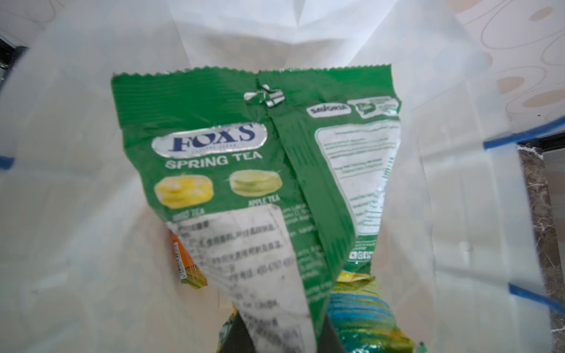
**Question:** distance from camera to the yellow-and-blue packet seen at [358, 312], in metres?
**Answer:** 0.091 metres.

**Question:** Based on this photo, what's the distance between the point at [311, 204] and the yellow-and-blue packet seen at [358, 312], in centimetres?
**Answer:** 5.9 centimetres.

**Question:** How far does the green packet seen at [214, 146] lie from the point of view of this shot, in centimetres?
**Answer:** 7.0 centimetres.

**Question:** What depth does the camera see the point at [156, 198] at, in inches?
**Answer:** 2.4 inches.

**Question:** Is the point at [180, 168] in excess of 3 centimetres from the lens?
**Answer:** Yes.

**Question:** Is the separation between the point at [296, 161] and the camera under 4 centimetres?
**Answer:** No.

